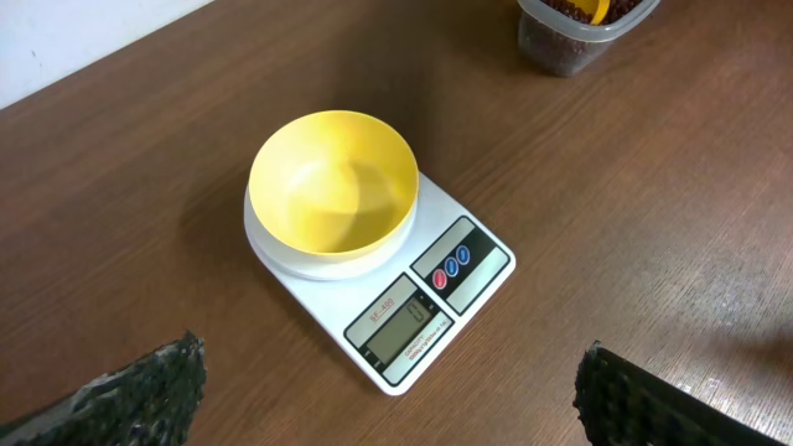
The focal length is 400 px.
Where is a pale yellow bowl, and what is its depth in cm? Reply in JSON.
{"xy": [335, 172], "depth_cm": 33.5}
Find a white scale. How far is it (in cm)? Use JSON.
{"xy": [394, 310], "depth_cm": 30.9}
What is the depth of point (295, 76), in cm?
44.1
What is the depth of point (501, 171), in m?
0.393
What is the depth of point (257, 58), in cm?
45.3
